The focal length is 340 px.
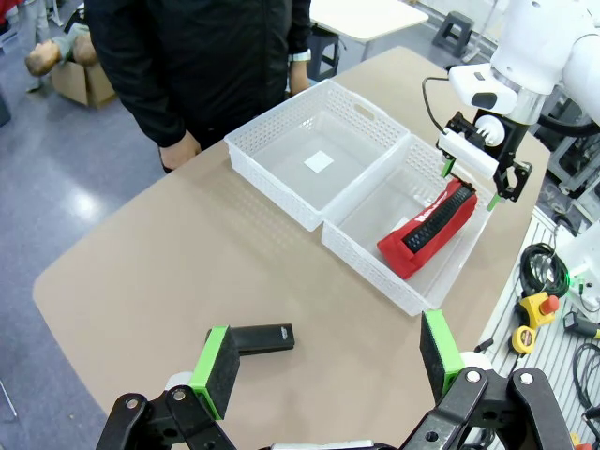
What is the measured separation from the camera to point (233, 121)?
729 mm

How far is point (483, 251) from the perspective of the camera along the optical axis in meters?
0.595

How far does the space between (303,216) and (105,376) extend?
388mm

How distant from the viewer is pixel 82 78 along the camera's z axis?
5.567ft

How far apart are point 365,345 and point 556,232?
30.87 inches

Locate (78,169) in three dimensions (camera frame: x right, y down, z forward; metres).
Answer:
(-1.291, -0.355, 1.664)

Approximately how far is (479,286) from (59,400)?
159.8 centimetres

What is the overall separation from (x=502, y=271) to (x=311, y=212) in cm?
39.5

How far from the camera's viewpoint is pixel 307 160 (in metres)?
0.640

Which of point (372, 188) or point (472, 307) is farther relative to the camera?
point (372, 188)

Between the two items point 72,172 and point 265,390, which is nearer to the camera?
point 265,390

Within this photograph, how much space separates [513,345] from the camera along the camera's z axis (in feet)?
2.029

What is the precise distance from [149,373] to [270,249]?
26.2cm

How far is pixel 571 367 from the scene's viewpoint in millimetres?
619

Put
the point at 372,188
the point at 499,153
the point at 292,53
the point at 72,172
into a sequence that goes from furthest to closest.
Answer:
the point at 72,172, the point at 292,53, the point at 372,188, the point at 499,153

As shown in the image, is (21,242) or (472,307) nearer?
(472,307)

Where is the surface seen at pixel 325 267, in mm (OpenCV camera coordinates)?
(39, 58, 532)

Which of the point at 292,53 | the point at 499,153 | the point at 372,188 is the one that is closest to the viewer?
the point at 499,153

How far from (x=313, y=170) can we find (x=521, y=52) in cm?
41.9

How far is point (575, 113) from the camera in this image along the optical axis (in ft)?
7.019

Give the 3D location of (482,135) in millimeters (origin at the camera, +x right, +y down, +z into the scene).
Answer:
(209, -109, 345)

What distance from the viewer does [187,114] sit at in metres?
0.656

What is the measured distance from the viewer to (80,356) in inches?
15.64
